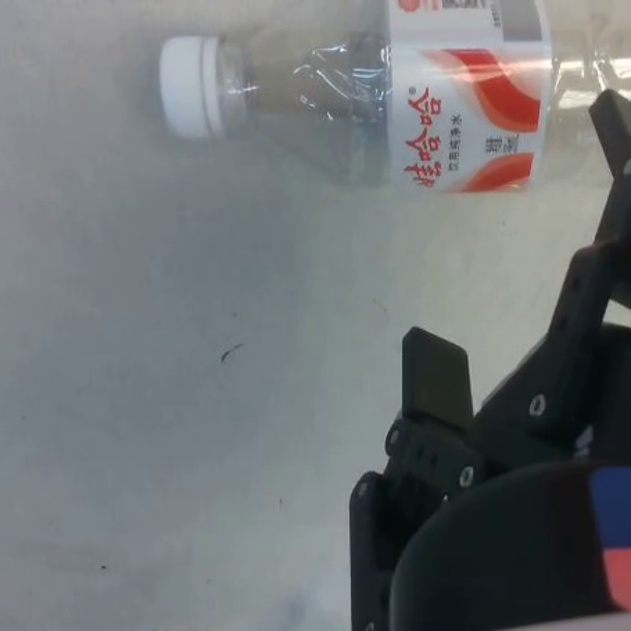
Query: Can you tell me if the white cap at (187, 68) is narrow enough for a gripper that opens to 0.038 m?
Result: yes
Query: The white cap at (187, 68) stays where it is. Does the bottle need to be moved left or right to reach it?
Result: left
